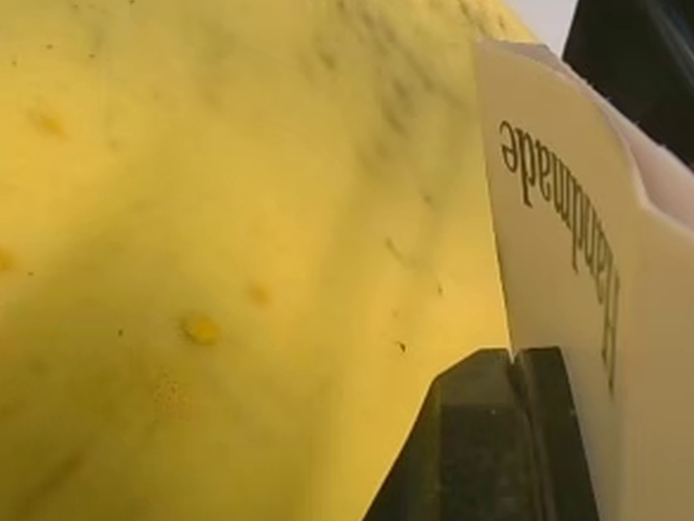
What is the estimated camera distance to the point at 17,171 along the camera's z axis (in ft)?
0.522

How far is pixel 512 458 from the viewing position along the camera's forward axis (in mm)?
69

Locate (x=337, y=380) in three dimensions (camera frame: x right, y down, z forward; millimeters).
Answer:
(-2, 24, 184)

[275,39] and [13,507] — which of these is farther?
[275,39]

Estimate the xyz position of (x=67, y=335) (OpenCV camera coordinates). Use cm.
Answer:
(-4.2, 1.2, 14.7)

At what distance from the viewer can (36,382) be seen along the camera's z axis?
138 mm

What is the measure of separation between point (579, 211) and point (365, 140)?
0.174m

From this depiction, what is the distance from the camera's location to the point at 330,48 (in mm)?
258

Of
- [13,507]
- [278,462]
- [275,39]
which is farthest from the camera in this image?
[275,39]

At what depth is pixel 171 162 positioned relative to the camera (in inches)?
7.36

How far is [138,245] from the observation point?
0.168 metres

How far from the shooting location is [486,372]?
0.276ft

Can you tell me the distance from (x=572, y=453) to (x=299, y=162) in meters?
0.157

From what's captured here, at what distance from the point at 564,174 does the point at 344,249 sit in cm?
13.5

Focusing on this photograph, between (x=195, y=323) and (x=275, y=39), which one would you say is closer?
(x=195, y=323)

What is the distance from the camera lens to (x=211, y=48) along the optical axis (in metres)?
0.218

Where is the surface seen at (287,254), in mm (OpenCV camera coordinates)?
(-12, -1, 196)

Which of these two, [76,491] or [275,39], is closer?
[76,491]

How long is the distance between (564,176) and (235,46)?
161 millimetres

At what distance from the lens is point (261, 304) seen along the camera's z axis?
0.182 metres

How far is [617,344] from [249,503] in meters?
0.103

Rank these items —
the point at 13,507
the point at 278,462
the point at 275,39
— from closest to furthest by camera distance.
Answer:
1. the point at 13,507
2. the point at 278,462
3. the point at 275,39

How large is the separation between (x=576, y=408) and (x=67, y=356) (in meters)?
0.094
